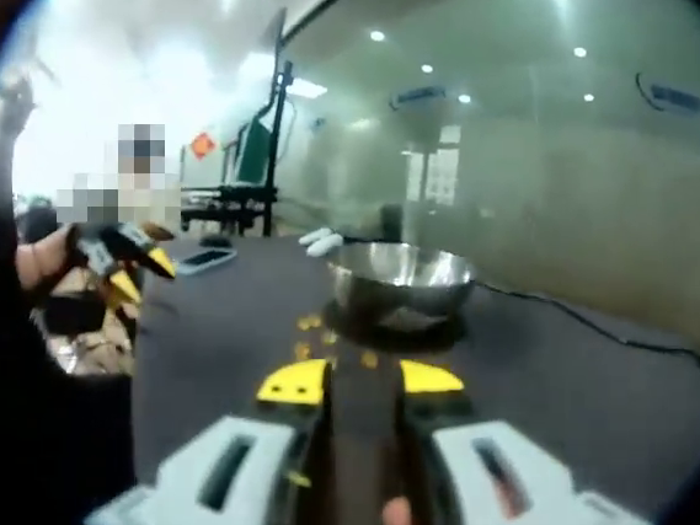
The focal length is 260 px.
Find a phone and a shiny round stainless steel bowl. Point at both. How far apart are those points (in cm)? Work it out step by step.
Phone: pixel (208, 258), depth ≈ 49.9 cm
Shiny round stainless steel bowl: pixel (405, 287), depth ≈ 23.8 cm
Gap in the image plane ≈ 37.9 cm
Depth gap = 49.9 − 23.8 = 26.1 cm
Straight-line distance = √(gap in the image plane² + depth gap²) = √(37.9² + 26.1²) = 46.0 cm
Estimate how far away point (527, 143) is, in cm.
49.4
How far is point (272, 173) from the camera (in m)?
0.98
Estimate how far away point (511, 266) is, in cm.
55.7
